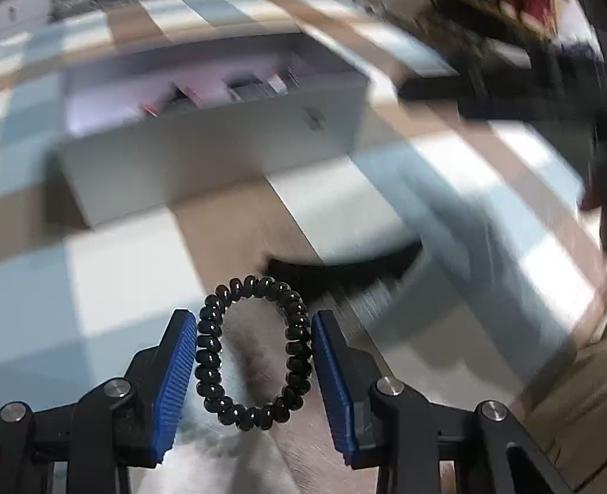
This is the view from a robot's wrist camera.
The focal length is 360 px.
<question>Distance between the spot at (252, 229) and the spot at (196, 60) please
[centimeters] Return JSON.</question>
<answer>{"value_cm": 13.3}</answer>
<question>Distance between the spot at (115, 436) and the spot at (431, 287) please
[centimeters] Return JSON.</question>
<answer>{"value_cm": 17.1}</answer>
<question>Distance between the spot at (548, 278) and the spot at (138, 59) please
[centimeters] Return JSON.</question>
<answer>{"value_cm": 31.9}</answer>
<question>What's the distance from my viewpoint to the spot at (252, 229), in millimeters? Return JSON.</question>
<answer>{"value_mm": 193}</answer>
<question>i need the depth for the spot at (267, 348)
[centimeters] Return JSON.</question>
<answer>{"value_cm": 15.5}</answer>
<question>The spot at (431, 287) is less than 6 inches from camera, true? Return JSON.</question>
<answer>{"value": false}</answer>
